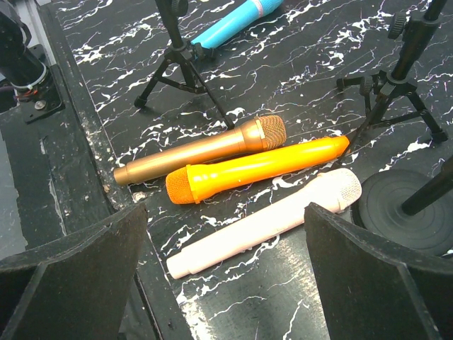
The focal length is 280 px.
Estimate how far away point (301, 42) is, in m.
0.47
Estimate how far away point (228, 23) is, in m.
0.47
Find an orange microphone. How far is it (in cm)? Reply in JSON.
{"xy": [192, 183], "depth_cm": 32.5}
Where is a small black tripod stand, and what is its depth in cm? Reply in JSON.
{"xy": [182, 52], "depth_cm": 36.3}
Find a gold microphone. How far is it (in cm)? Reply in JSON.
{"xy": [263, 134], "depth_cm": 34.9}
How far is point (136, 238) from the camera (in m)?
0.13
